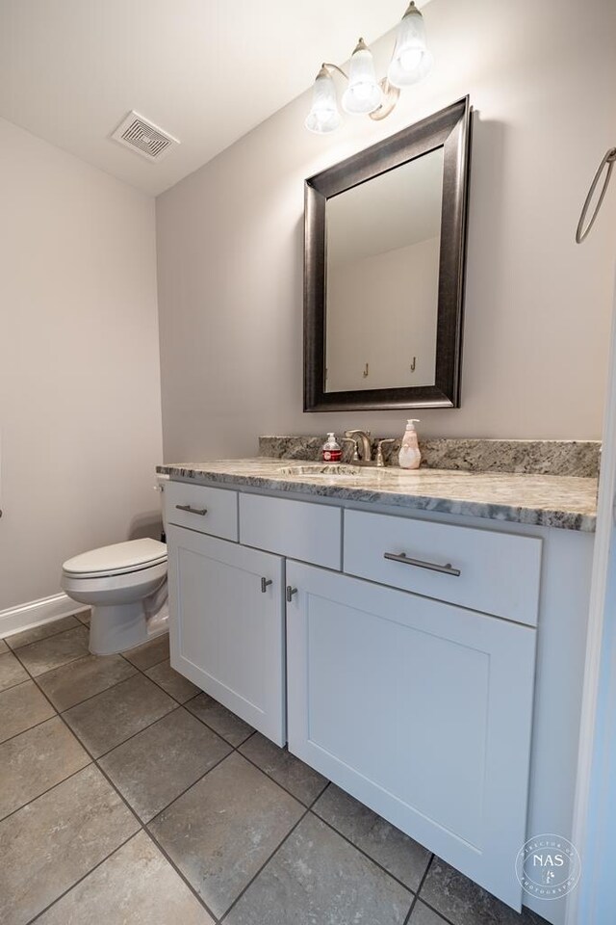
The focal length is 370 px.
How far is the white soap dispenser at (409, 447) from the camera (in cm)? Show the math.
Edge pixels: (409, 419), (409, 469)
Physical span: about 16.6 cm
Apparent span = 469 - 419 = 50 px
Depth = focal length * physical span / apparent span = 370 * 16.6 / 50 = 122.8 cm
